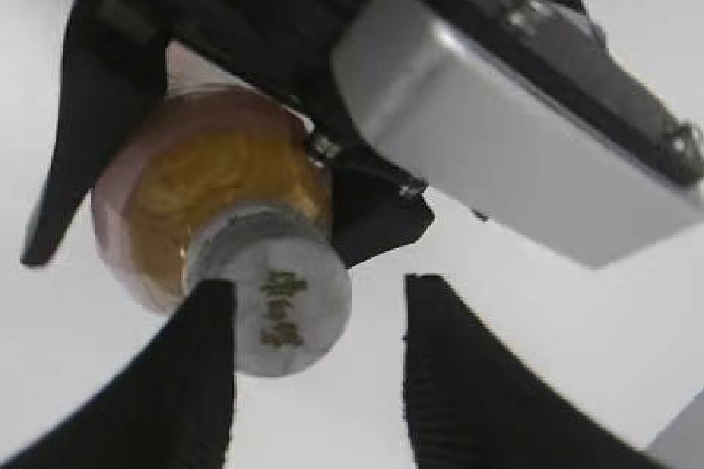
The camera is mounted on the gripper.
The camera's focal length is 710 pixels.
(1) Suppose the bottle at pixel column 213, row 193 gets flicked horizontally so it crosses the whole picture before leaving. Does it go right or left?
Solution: right
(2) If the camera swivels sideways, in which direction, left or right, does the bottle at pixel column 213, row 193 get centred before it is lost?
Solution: left
